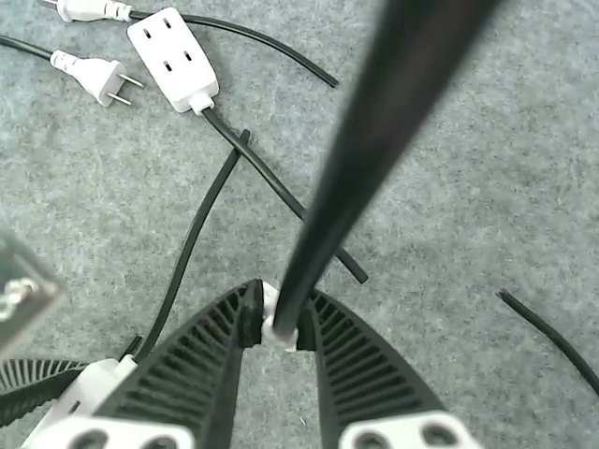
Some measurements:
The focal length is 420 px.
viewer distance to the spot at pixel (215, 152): 0.234m.
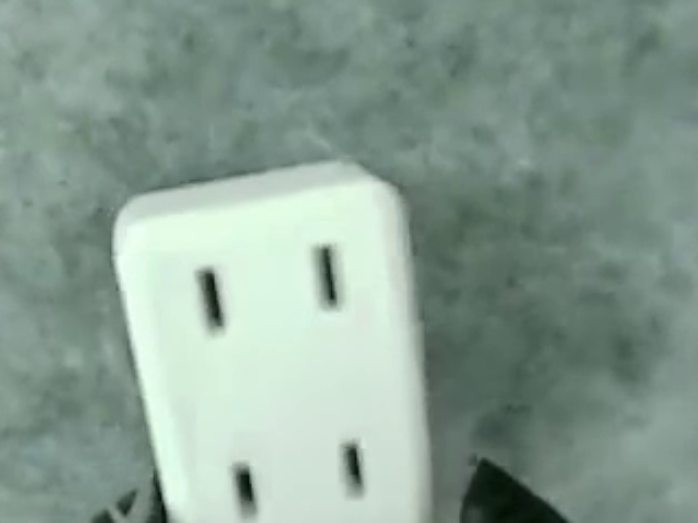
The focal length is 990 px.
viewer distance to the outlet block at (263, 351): 0.099m.
